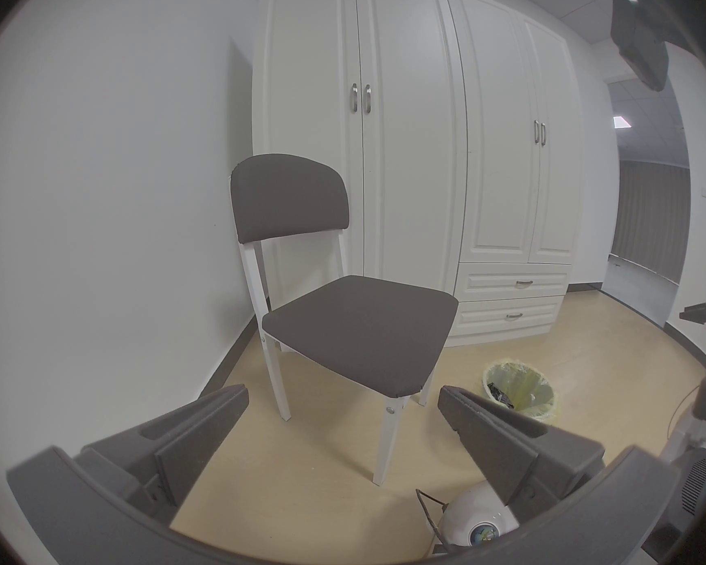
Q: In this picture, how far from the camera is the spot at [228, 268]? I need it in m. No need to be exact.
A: Somewhere near 0.86 m.
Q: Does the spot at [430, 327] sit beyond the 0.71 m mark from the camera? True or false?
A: False.
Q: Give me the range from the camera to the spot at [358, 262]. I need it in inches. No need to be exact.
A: It's roughly 32 in from the lens.
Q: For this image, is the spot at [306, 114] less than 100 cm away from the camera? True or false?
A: True.
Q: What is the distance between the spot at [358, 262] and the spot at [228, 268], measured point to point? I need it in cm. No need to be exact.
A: approx 59 cm
